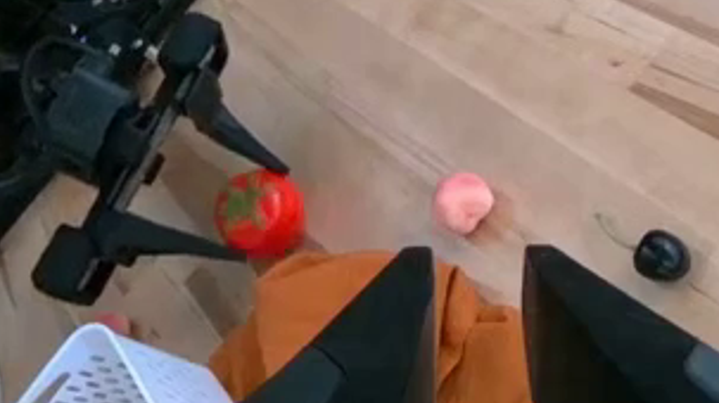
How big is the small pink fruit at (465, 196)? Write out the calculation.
Real span ≈ 3.2 cm
Edges: (449, 228), (476, 175)
Apparent span = √((476 − 449)² + (228 − 175)²) = 59 px
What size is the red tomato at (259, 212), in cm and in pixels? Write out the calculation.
Real span ≈ 5.2 cm
Edges: (259, 171), (259, 257)
Apparent span = 257 − 171 = 86 px
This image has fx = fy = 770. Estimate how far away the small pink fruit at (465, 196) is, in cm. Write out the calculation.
Depth = focal length × real span / apparent span = 770 × 3.2 / 59 = 41.8 cm
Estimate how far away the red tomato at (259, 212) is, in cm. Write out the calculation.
Depth = focal length × real span / apparent span = 770 × 5.2 / 86 = 46.6 cm
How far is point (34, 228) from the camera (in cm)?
65.4
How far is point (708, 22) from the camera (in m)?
0.409
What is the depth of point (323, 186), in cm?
50.0
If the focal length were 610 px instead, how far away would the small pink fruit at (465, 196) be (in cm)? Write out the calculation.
Depth = focal length × real span / apparent span = 610 × 3.2 / 59 = 33.1 cm
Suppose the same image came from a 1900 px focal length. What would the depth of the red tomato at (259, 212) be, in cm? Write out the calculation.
Depth = focal length × real span / apparent span = 1900 × 5.2 / 86 = 114.9 cm
